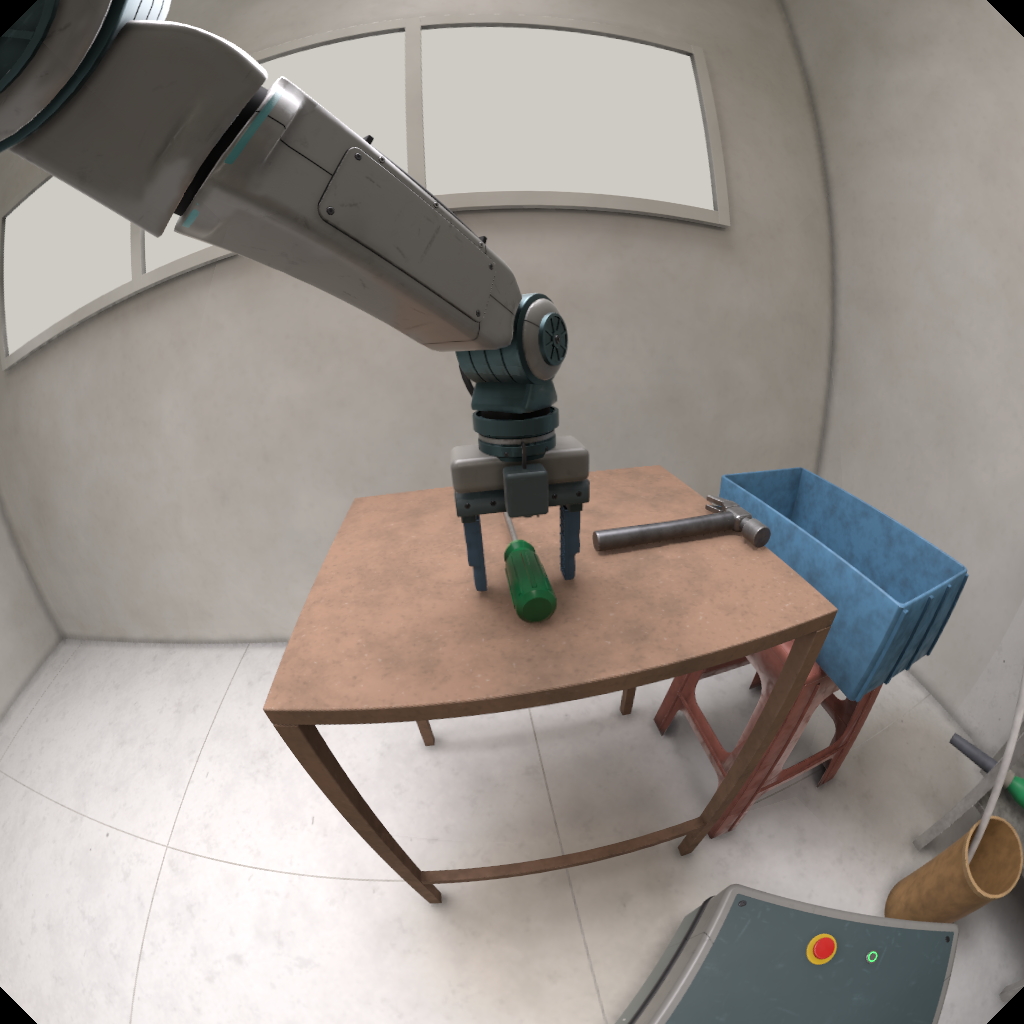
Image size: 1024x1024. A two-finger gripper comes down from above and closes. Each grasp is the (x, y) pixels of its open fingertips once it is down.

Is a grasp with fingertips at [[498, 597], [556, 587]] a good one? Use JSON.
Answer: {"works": true}

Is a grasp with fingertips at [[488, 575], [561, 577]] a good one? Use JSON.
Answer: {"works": true}

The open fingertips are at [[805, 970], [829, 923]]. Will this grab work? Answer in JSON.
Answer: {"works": true}

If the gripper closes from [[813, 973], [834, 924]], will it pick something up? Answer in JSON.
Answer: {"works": true}

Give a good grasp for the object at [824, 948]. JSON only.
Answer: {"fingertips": [[806, 943], [839, 953]]}

